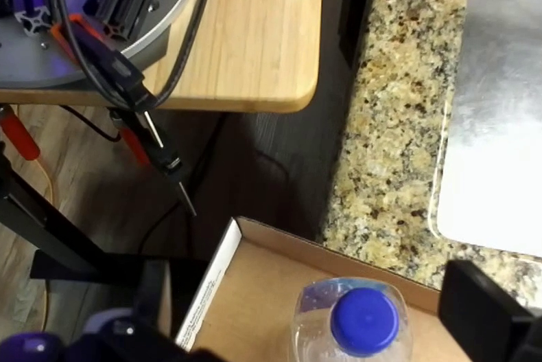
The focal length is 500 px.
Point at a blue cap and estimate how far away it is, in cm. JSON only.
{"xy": [366, 312], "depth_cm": 23.6}
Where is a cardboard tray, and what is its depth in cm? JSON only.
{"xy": [265, 264], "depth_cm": 43.2}
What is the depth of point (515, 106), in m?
0.631
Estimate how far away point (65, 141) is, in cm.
150.2
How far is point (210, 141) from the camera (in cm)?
144.3
